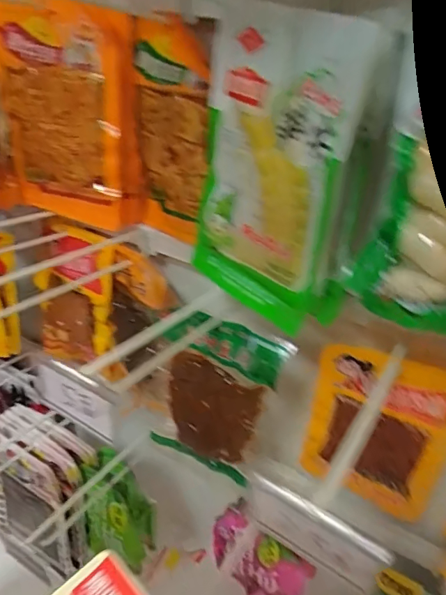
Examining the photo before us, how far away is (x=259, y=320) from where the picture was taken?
538 mm

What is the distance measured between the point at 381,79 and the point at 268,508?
0.31 meters

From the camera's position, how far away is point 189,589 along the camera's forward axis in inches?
32.58

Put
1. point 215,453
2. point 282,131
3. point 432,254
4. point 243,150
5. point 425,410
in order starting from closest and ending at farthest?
point 432,254 < point 282,131 < point 243,150 < point 425,410 < point 215,453

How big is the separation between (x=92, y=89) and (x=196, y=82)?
121mm

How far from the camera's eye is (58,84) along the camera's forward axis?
0.51 metres

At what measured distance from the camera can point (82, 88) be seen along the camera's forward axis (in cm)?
50.4

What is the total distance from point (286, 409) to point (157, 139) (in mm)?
410

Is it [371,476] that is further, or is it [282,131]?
[371,476]

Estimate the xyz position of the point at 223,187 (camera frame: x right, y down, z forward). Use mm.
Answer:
(0, -108, 457)

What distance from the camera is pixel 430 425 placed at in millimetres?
472

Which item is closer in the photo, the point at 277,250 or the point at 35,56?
the point at 277,250

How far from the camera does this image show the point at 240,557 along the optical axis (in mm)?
674

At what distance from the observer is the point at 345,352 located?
0.48m

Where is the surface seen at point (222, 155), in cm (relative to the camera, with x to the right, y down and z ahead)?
(0.0, -13.5, 44.5)

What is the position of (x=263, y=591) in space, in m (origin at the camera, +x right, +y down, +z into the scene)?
(0.060, 0.431, 0.692)

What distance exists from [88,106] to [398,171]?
35.4 cm

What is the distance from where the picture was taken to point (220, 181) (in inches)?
17.95

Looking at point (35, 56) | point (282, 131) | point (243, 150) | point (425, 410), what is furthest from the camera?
point (35, 56)

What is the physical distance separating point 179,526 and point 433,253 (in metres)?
0.78

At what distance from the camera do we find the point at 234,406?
1.787 ft

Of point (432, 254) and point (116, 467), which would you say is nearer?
point (432, 254)

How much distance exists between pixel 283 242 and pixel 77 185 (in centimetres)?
30.1
